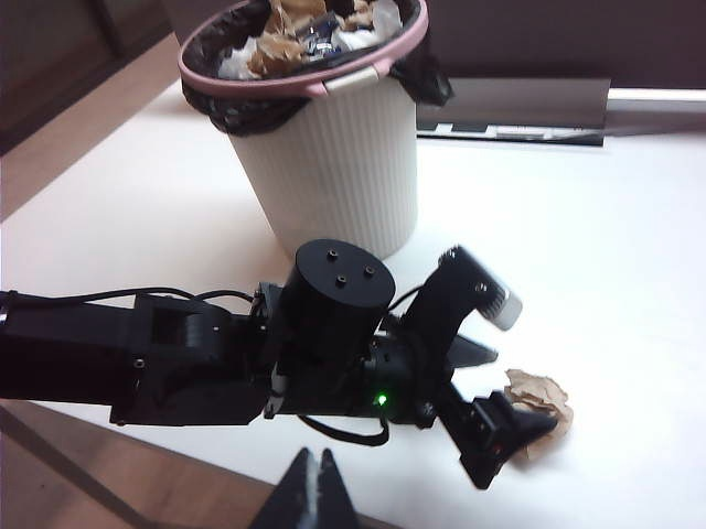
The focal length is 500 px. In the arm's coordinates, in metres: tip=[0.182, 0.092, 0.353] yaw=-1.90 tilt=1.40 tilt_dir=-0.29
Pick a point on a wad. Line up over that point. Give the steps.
Wad: at (542, 400)
Where the gripper would land: below the picture
Error right in the picture ≈ 0.097 m
Error up in the picture ≈ 0.198 m
Picture right, in the arm's axes = (cos(yaw), sin(yaw)) = (cos(-1.90), sin(-1.90)) = (-0.323, -0.946)
Picture up, in the arm's axes = (-sin(yaw), cos(yaw)) = (0.946, -0.323)
Move = error right * picture right + error up * picture up = 0.097 * (-0.323, -0.946) + 0.198 * (0.946, -0.323) = (0.156, -0.156) m
Target = tip + move = (0.182, 0.092) + (0.156, -0.156) = (0.338, -0.064) m
Distance to move = sqrt(0.156^2 + (-0.156)^2) = 0.221 m
Lined up to begin with (within 0.02 m)? 0.221 >= 0.02, so no
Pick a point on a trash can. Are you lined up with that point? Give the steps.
Trash can: at (341, 165)
Where the gripper would land: below the picture
Error right in the picture ≈ -0.052 m
Error up in the picture ≈ 0.383 m
Picture right, in the arm's axes = (cos(yaw), sin(yaw)) = (cos(-1.90), sin(-1.90)) = (-0.323, -0.946)
Picture up, in the arm's axes = (-sin(yaw), cos(yaw)) = (0.946, -0.323)
Move = error right * picture right + error up * picture up = -0.052 * (-0.323, -0.946) + 0.383 * (0.946, -0.323) = (0.379, -0.075) m
Target = tip + move = (0.182, 0.092) + (0.379, -0.075) = (0.561, 0.017) m
Distance to move = sqrt(0.379^2 + (-0.075)^2) = 0.386 m
Lined up (within 0.02 m)? 0.386 >= 0.02, so no
